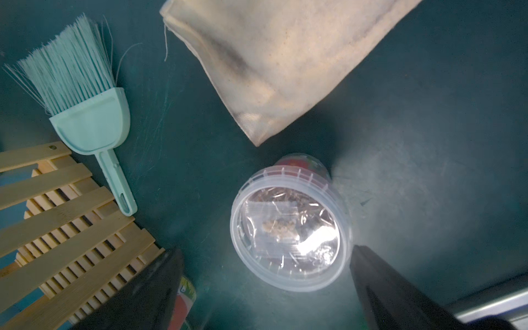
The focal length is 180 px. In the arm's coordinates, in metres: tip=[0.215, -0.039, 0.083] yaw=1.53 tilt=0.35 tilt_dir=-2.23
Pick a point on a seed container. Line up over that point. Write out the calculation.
Seed container: pixel (288, 228)
Spot straight below the gripper: (274, 234)
Gap right in the image ≈ 0.008 m
Gap up in the image ≈ 0.005 m
Image right, in the arm's axes = (cos(yaw), sin(yaw)) = (cos(1.53), sin(1.53)) = (0.041, 0.999)
Image up, in the arm's axes = (-sin(yaw), cos(yaw)) = (-0.999, 0.041)
Move = gap right * image right + gap up * image up = 0.008 * (0.041, 0.999) + 0.005 * (-0.999, 0.041) = (-0.005, 0.008) m
Goal = tip + move = (0.215, -0.039) + (-0.005, 0.008) = (0.210, -0.031) m
Length of the move = sqrt((-0.005)^2 + 0.008^2) = 0.009 m
Lined up before the move (within 0.02 m)? 0.009 < 0.02, so yes
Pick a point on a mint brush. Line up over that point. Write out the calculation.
Mint brush: pixel (88, 114)
Spot straight below the gripper: (274, 234)
Gap right in the image ≈ -0.232 m
Gap up in the image ≈ 0.060 m
Image right, in the arm's axes = (cos(yaw), sin(yaw)) = (cos(1.53), sin(1.53)) = (0.041, 0.999)
Image up, in the arm's axes = (-sin(yaw), cos(yaw)) = (-0.999, 0.041)
Move = gap right * image right + gap up * image up = -0.232 * (0.041, 0.999) + 0.060 * (-0.999, 0.041) = (-0.069, -0.229) m
Goal = tip + move = (0.215, -0.039) + (-0.069, -0.229) = (0.146, -0.268) m
Length of the move = sqrt((-0.069)^2 + (-0.229)^2) = 0.239 m
Lined up before the move (within 0.02 m)? 0.239 >= 0.02, so no
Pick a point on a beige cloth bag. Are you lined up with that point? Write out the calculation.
Beige cloth bag: pixel (285, 71)
Spot straight below the gripper: (274, 234)
Gap right in the image ≈ -0.005 m, ignoring height (the point only appears right of the landing spot because of the viewpoint)
Gap up in the image ≈ 0.093 m
Image right, in the arm's axes = (cos(yaw), sin(yaw)) = (cos(1.53), sin(1.53)) = (0.041, 0.999)
Image up, in the arm's axes = (-sin(yaw), cos(yaw)) = (-0.999, 0.041)
Move = gap right * image right + gap up * image up = -0.005 * (0.041, 0.999) + 0.093 * (-0.999, 0.041) = (-0.093, -0.001) m
Goal = tip + move = (0.215, -0.039) + (-0.093, -0.001) = (0.122, -0.040) m
Length of the move = sqrt((-0.093)^2 + (-0.001)^2) = 0.093 m
Lined up (within 0.02 m)? 0.093 >= 0.02, so no
